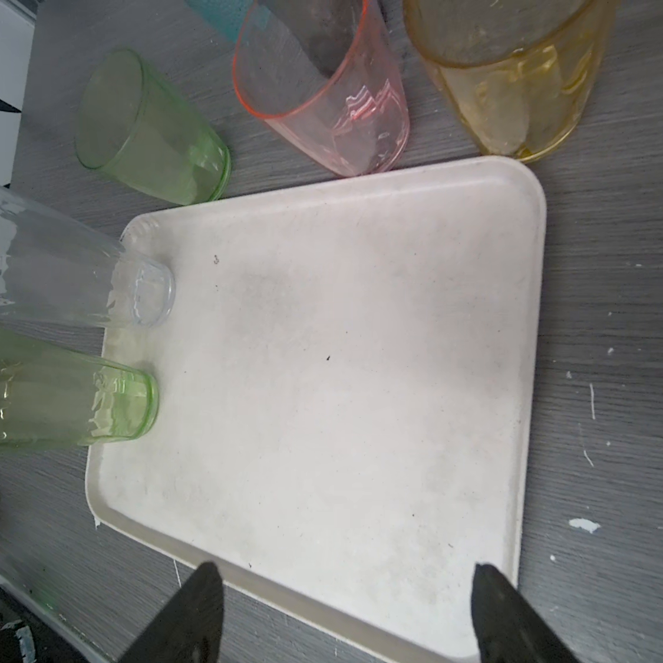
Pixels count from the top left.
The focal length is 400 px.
Q: For the tray at (x=326, y=465), what's the left/right correction for the gripper? Use a full sentence.
A: Compared with the fingertips, the tray at (x=326, y=465) sits off to the side by 0.8 inches to the left.
Q: Report the distance the tall green tumbler at (x=145, y=138) lies ahead of the fingertips along the gripper's heading. Use a full sentence.
A: The remaining forward travel before the fingers are even with the tall green tumbler at (x=145, y=138) is 9.4 inches.
Q: How far from the camera would you say the tray at (x=326, y=465) is? Use a full sentence.
A: From where the picture was taken, the tray at (x=326, y=465) is about 10.4 inches away.
Q: Q: in the gripper's frame, how should the end effector translate to align with the tall green tumbler at (x=145, y=138)? Use a full sentence.
A: For the TCP to aim directly at the tall green tumbler at (x=145, y=138), the required in-plane correction is 5.7 inches to the left and 3.6 inches up.
